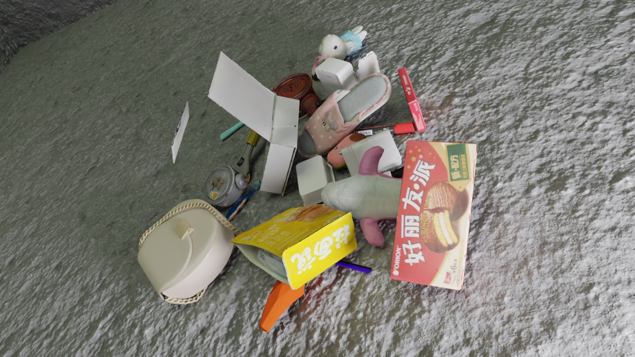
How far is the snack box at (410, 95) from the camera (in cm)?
102.9
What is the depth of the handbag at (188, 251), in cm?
100.9
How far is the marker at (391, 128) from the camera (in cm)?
105.0
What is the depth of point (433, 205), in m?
0.72
